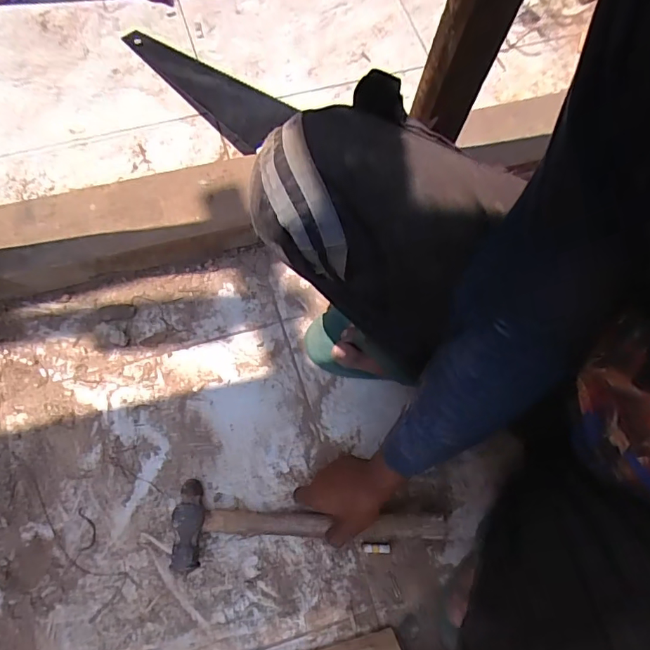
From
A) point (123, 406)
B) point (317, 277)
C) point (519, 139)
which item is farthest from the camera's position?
point (519, 139)

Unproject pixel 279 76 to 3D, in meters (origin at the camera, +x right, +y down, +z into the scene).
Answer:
(-0.084, -0.427, 0.882)

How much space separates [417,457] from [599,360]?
0.655 feet

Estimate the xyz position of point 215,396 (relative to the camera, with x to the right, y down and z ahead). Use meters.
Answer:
(-0.154, 0.102, 0.652)

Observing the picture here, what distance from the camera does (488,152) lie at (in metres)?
0.783

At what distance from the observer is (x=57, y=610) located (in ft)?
1.726

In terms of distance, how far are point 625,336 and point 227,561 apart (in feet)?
1.627

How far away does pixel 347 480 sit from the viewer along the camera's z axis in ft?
1.741

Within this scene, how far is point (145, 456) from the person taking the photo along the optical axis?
0.608m

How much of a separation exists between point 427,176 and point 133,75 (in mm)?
710

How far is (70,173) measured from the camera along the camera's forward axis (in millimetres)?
771

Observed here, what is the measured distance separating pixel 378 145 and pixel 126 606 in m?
0.572

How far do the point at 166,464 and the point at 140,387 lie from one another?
11.5 cm

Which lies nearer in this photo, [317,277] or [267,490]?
[317,277]

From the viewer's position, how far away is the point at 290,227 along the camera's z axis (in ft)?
1.191

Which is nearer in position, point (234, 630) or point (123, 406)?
point (234, 630)

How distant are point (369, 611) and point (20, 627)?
0.420m

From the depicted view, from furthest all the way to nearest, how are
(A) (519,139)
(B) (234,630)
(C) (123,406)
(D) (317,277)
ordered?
(A) (519,139) > (C) (123,406) > (B) (234,630) > (D) (317,277)

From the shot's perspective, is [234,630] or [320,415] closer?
[234,630]

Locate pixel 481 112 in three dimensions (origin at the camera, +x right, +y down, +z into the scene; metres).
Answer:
(0.235, -0.317, 0.785)

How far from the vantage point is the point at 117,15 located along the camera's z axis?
0.906m

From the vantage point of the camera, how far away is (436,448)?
0.464 m

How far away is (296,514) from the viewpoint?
57.5 centimetres
